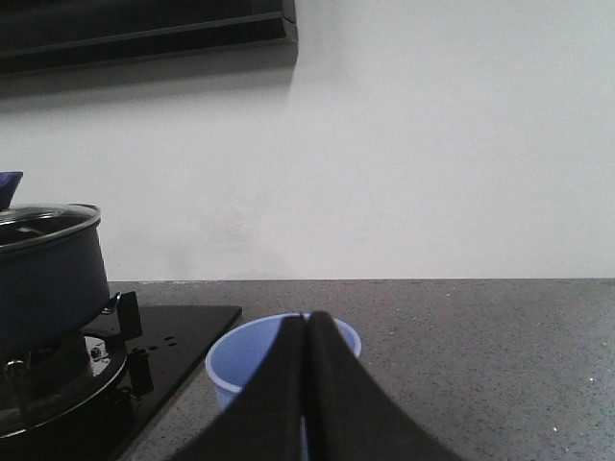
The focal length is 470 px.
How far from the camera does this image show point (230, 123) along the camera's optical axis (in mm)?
609

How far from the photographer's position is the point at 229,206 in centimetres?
64.0

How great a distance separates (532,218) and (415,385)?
0.280 metres

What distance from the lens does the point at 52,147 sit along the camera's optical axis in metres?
0.677

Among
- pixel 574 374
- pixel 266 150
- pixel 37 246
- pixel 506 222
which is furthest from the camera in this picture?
pixel 266 150

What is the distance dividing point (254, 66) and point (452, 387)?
0.425 m

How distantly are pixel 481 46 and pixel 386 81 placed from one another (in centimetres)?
10.8

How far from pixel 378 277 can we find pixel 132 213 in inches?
14.15

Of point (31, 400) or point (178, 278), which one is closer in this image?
point (31, 400)

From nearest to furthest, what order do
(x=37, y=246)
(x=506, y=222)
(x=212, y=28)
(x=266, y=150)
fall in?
1. (x=37, y=246)
2. (x=212, y=28)
3. (x=506, y=222)
4. (x=266, y=150)

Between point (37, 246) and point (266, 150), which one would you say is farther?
point (266, 150)

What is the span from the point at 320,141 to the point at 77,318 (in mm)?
336

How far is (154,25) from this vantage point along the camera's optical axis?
1.778 feet

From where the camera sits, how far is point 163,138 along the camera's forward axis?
0.635m

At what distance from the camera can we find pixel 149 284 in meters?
0.682

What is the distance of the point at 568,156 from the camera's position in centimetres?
53.3

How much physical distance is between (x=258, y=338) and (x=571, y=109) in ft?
1.425

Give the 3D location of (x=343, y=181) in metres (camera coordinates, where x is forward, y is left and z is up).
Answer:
(0.597, -0.041, 0.049)

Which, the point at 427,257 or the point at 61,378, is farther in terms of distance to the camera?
the point at 427,257

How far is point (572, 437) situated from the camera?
31.9cm

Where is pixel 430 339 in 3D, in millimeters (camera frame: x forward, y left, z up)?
(464, -118, -117)

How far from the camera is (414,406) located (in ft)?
1.200

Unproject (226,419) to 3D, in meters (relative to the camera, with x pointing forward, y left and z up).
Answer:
(0.066, 0.012, -0.028)
